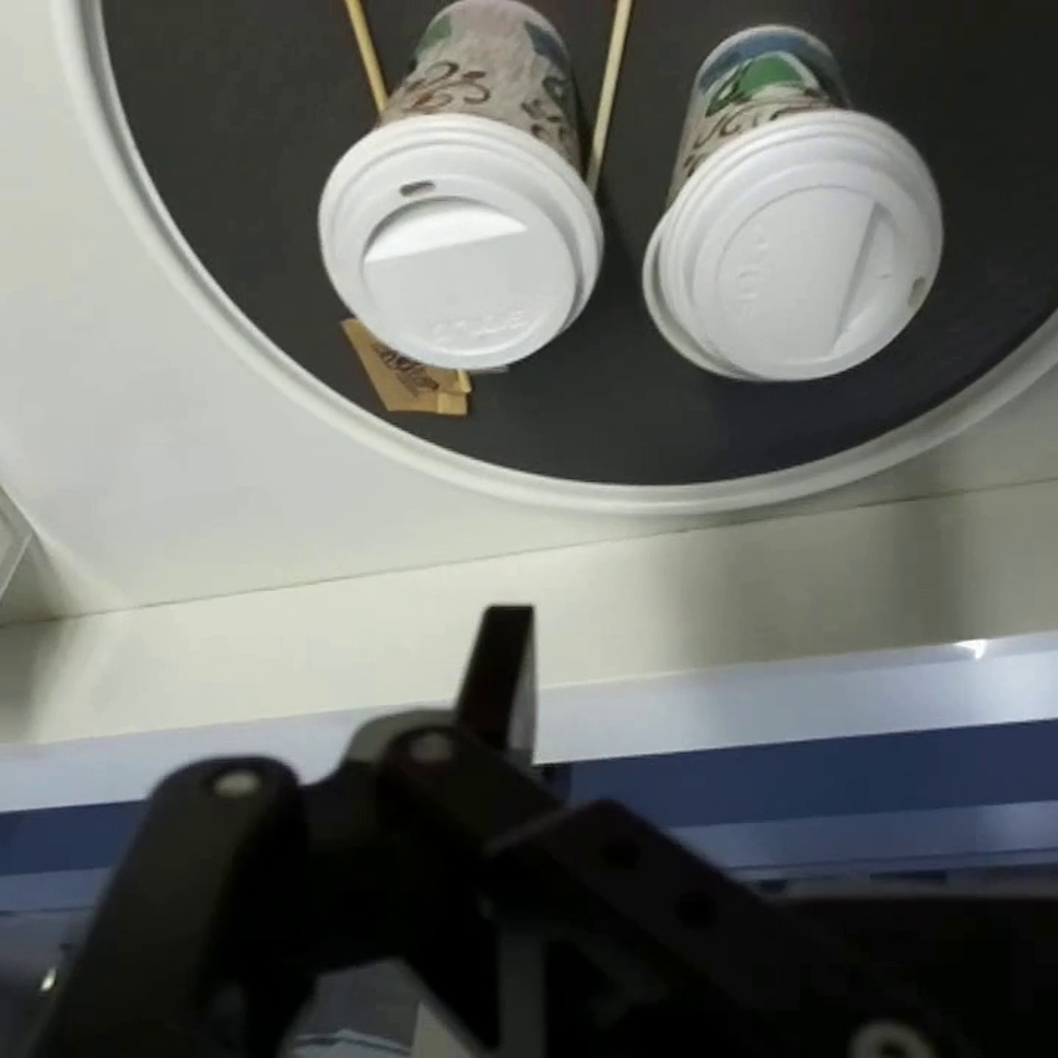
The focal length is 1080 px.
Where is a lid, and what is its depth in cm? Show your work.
Pixel: (457, 218)
Opposite edges: (321, 241), (601, 241)
Apparent size = 601 - 321 = 280 px
True size ≈ 8.9 cm
Distance = focal length × true size / apparent size = 1080 × 8.9 / 280 = 34.3 cm
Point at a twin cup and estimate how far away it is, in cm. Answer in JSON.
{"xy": [797, 240], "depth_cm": 33.0}
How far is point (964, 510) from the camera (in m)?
0.631
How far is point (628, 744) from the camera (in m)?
0.697
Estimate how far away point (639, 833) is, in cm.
9.4
